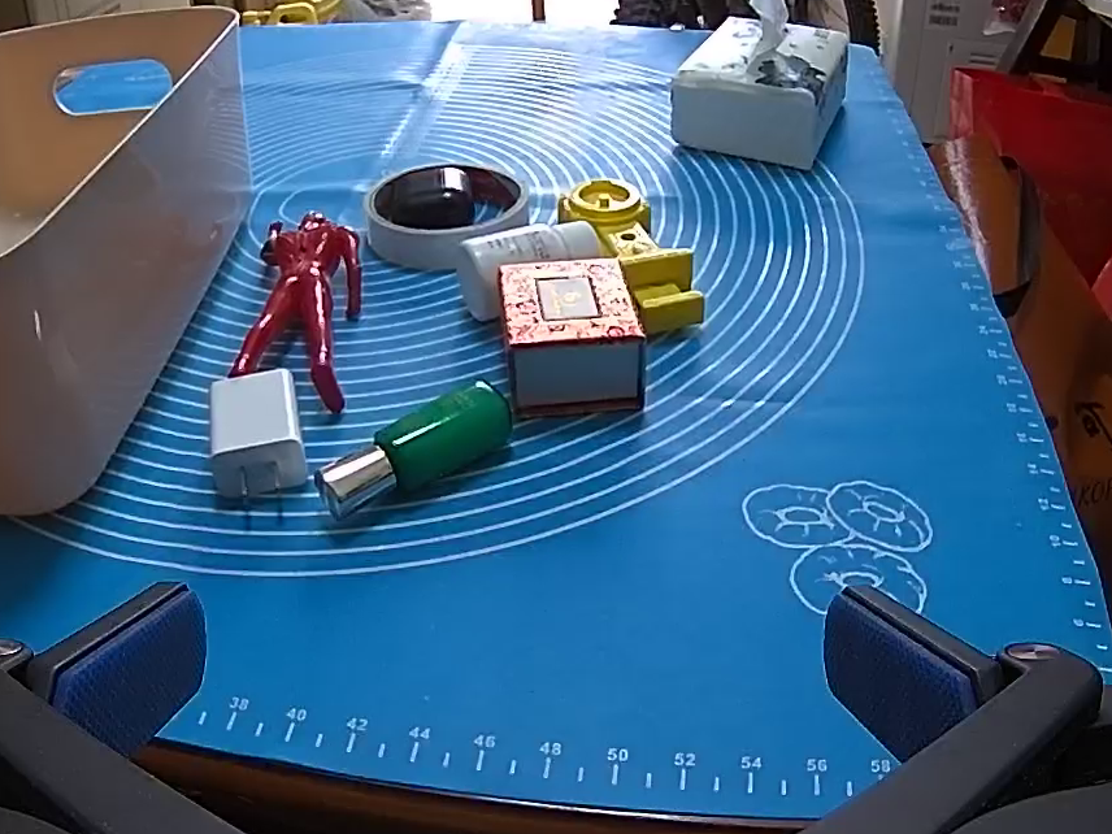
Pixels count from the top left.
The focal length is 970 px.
**Which way could the yellow toy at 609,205 slide in the image and risk hitting the tape roll, left or right?**
Left.

**To guide a person at the camera from the yellow toy to the tape roll, do I say go left or right?**
Left.

**Should a rope on the white tissue box at 754,105 be pulled rightwards to centre it in the frame?**
No.

